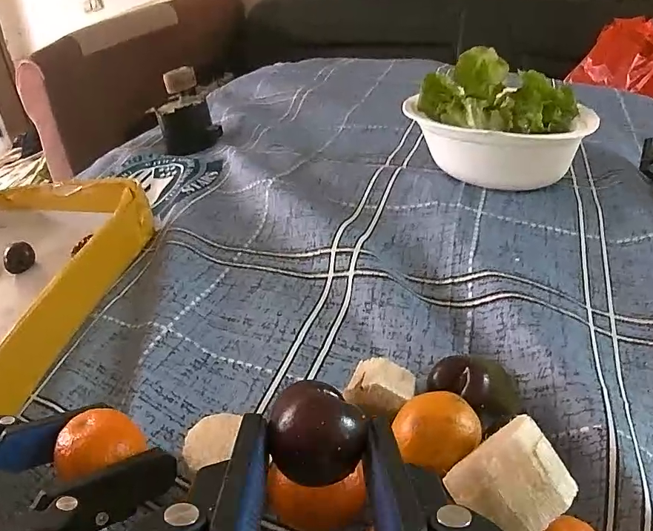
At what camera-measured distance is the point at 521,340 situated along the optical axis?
0.20m

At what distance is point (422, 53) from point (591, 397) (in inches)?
56.33

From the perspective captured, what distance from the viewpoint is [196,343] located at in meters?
0.23

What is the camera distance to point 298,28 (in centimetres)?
152.7

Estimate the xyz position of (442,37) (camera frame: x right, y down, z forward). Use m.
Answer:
(0.376, -0.746, 1.317)

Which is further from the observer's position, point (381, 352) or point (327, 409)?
point (381, 352)

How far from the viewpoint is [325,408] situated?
0.359 ft

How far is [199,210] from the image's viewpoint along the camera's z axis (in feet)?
1.14

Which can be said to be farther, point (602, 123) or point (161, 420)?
point (602, 123)

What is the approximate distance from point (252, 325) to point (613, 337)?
0.630 ft

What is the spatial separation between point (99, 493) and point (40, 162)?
6.836 feet

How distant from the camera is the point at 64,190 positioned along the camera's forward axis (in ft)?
1.18

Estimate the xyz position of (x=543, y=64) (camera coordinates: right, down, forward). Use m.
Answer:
(0.658, -0.622, 1.179)

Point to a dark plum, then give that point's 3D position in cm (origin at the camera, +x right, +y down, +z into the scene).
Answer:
(318,442), at (-0.2, 4.3, 10.5)

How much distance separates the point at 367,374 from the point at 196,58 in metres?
1.69

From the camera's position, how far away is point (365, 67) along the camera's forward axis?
611 mm

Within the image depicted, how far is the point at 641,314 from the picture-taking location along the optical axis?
0.20m

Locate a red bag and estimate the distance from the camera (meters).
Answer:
(625, 55), 0.752 meters

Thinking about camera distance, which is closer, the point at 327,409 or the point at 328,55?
the point at 327,409
